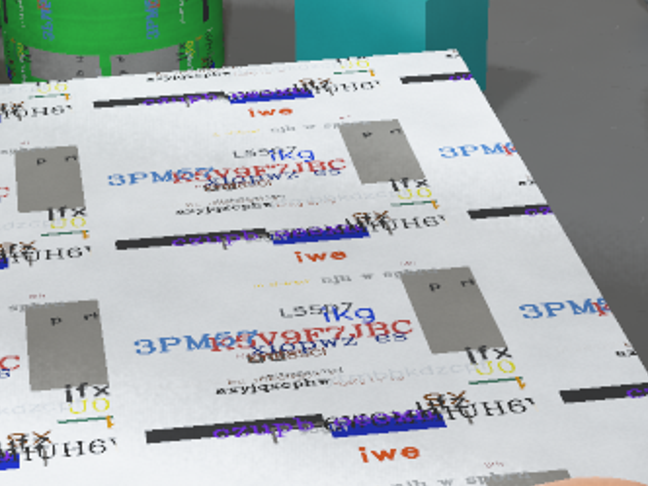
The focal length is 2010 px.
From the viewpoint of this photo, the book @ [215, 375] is 443 millimetres away.
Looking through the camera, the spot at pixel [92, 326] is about 463 millimetres away.
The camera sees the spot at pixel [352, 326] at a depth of 462 millimetres.
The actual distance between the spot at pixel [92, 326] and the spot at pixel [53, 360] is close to 17 millimetres.
